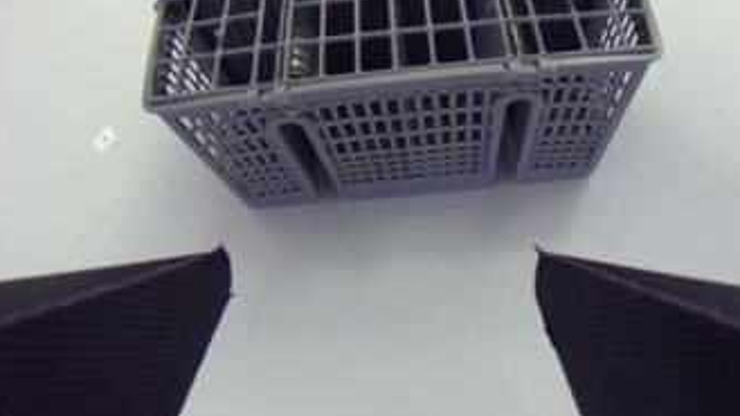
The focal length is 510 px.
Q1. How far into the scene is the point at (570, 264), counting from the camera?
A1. 92 mm

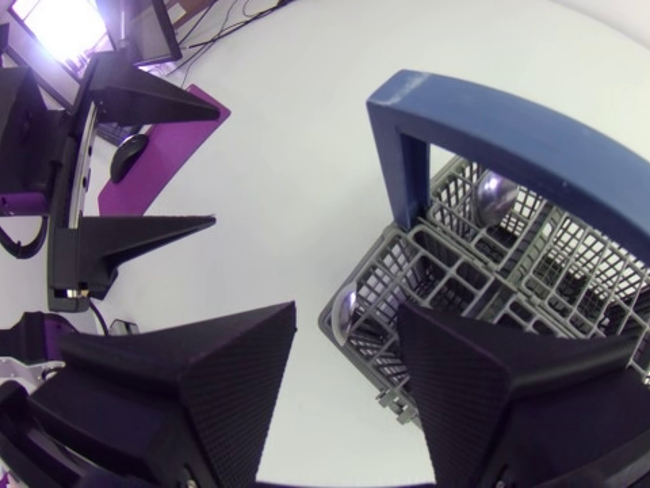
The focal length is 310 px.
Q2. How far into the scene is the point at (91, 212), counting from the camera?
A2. 588 mm

